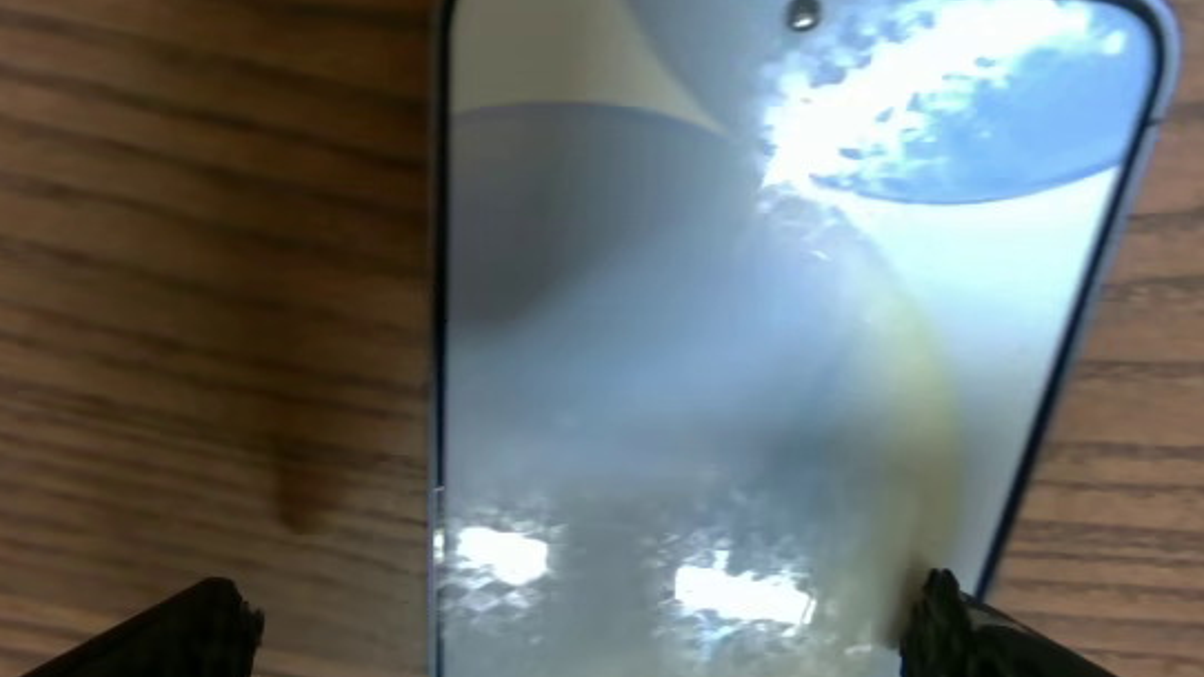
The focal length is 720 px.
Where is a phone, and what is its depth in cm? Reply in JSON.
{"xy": [791, 165], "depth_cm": 7.8}
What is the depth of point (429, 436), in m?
0.103
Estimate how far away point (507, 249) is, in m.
0.083
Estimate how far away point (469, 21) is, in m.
0.075
